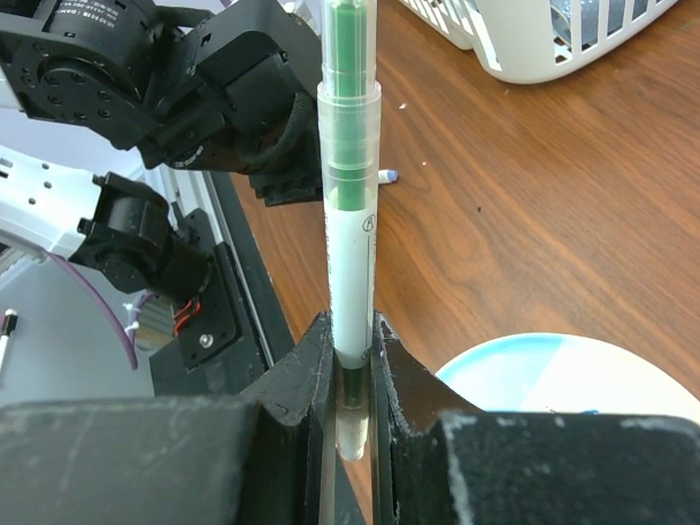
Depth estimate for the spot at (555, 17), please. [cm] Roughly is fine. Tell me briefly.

The camera depth at the spot at (555, 17) is 35 cm.

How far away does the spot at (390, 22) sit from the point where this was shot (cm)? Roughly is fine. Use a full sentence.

As far as I can tell, the spot at (390, 22) is 56 cm from the camera.

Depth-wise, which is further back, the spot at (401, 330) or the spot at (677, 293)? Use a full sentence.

Of the spot at (401, 330) and the spot at (677, 293), the one sitting further away is the spot at (401, 330).

